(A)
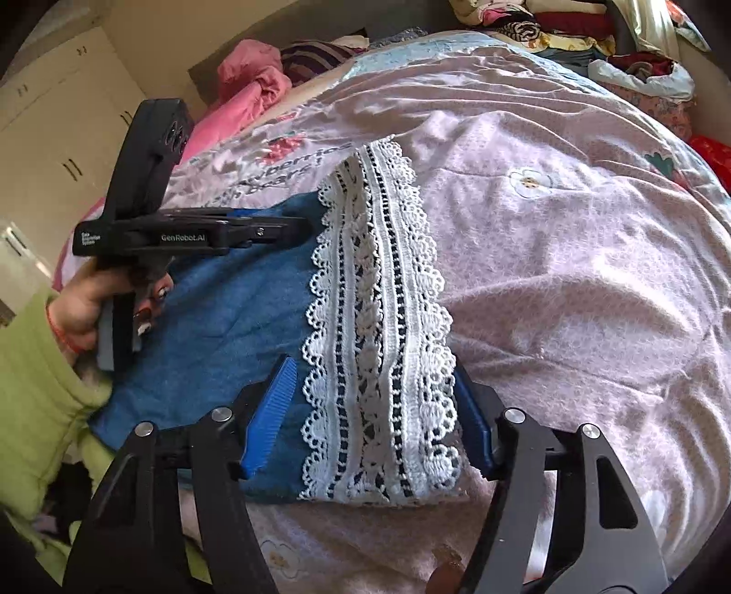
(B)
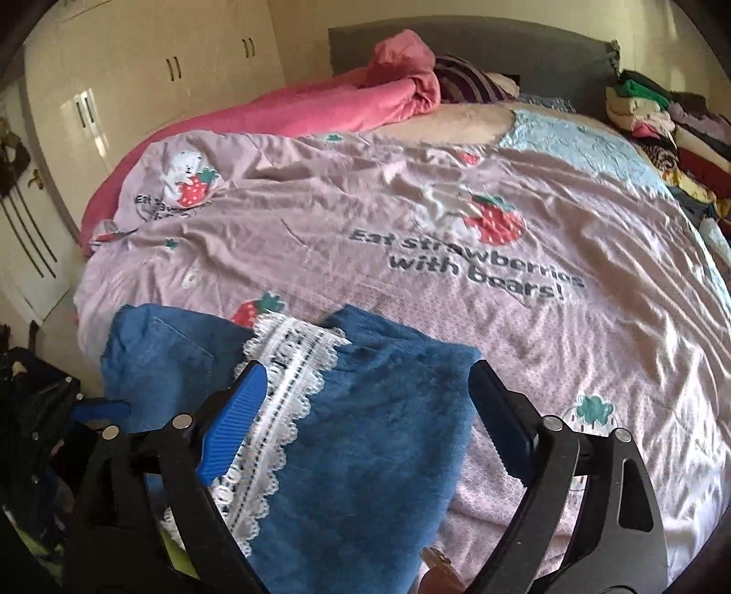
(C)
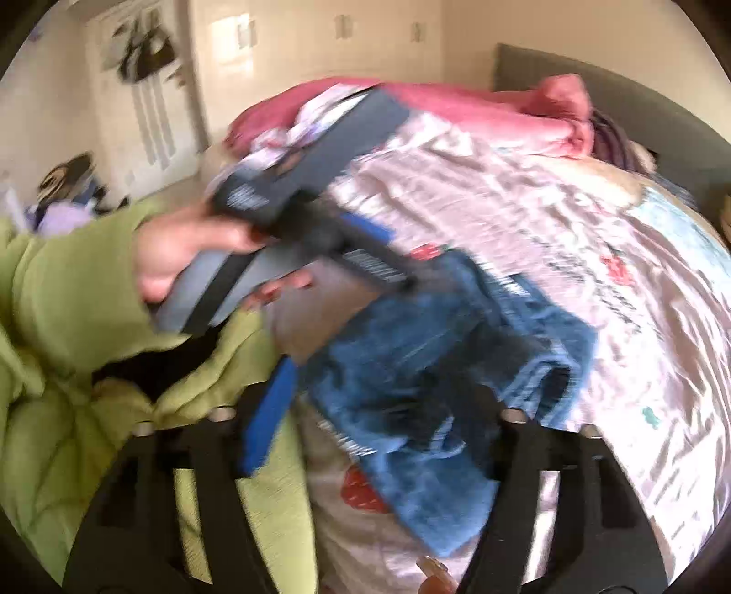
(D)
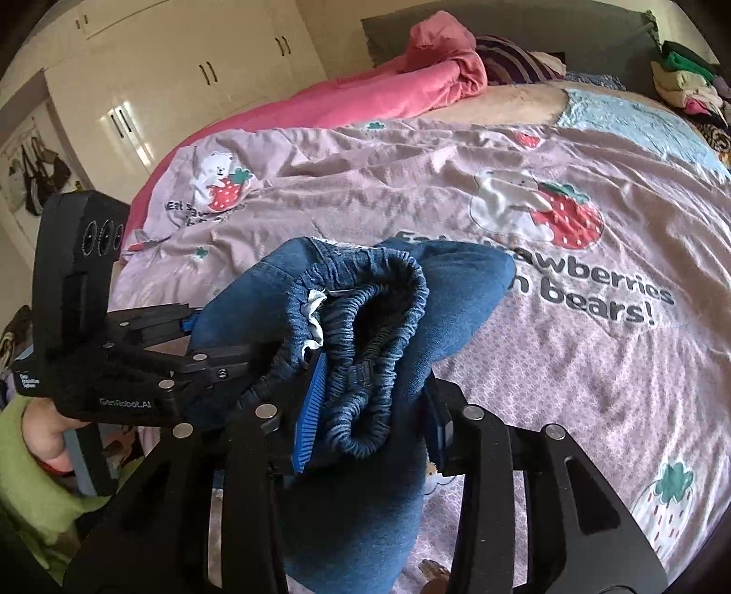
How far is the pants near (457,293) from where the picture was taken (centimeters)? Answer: 13.8
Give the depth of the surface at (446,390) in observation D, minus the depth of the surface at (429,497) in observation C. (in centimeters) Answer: -6.2
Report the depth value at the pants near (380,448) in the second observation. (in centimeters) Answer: 15.1
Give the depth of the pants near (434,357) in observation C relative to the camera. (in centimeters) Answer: 20.2
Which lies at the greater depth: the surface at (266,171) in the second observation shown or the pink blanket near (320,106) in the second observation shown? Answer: pink blanket near (320,106) in the second observation shown
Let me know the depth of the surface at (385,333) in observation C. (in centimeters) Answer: 21.7
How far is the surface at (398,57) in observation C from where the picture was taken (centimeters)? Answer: 189.9
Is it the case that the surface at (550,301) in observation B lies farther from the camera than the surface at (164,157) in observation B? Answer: No
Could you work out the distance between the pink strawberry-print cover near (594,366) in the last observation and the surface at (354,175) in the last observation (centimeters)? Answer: 35.7
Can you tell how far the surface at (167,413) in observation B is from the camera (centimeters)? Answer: 18.2
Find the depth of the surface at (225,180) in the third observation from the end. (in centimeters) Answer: 51.9
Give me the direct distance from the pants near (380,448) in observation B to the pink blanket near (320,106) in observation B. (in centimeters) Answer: 83.0
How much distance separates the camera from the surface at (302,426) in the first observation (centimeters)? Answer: 11.1
